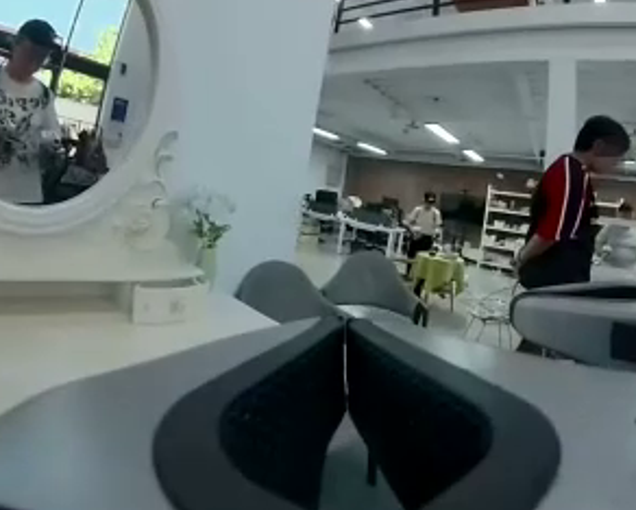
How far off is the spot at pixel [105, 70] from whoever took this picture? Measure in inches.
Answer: 24.4 in
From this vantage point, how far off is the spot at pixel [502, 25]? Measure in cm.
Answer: 210.5 cm
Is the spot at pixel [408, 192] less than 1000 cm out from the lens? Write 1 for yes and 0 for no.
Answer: 1
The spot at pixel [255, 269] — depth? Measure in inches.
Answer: 47.1 in
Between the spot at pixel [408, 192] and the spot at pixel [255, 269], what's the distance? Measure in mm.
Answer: 4529 mm
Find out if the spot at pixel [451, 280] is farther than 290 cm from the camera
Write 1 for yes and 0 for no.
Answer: 1
